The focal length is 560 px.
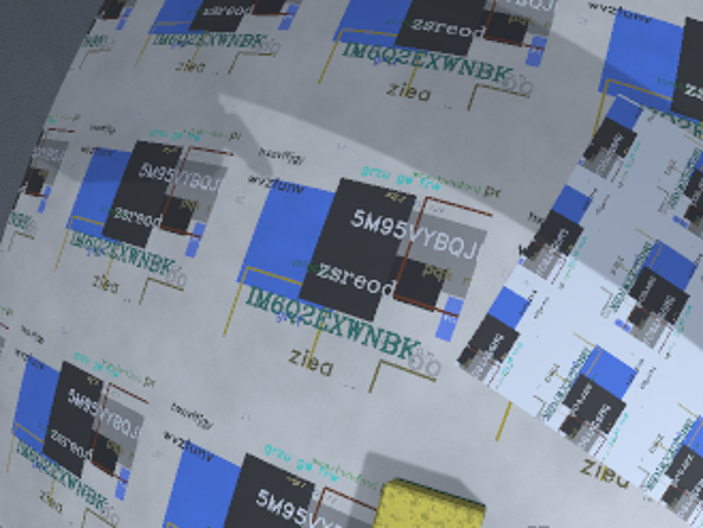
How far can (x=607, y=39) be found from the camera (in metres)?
0.341

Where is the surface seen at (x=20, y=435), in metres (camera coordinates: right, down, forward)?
(-0.306, 0.142, 0.430)

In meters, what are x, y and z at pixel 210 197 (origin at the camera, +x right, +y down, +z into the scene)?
(-0.105, -0.052, 0.409)

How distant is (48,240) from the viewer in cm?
46.3

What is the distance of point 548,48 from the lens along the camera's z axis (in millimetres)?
353

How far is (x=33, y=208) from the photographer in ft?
1.579

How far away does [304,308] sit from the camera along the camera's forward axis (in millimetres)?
364

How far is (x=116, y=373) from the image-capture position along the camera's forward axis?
1.326 ft

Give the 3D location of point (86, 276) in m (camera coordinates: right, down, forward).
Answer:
(-0.223, 0.003, 0.436)

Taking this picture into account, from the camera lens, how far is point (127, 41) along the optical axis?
489 millimetres

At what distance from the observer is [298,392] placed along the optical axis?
1.154 ft

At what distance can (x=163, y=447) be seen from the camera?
1.233 ft
